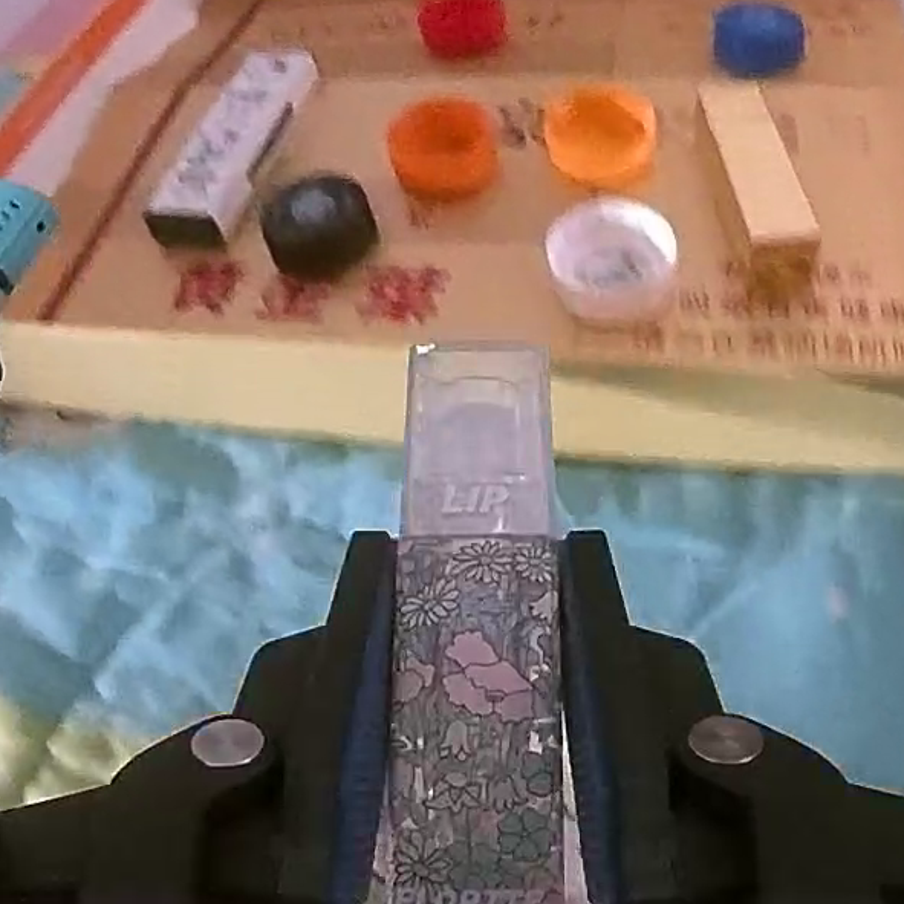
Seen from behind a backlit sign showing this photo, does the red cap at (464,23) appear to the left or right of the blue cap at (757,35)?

Right

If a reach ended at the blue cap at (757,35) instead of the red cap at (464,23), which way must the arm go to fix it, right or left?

Left

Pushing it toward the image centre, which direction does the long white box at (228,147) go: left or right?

Right

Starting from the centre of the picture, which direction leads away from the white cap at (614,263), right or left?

Left

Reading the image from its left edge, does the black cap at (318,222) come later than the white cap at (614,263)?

No

